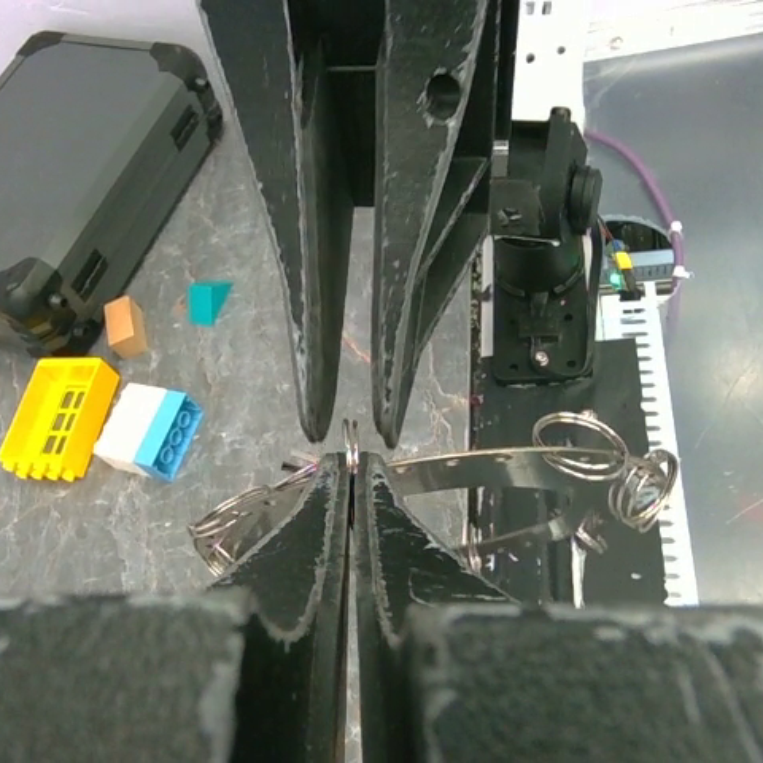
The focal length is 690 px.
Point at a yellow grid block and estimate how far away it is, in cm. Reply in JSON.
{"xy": [72, 385], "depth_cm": 58.4}
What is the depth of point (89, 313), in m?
0.617
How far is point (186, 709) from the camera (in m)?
0.031
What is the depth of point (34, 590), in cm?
51.9
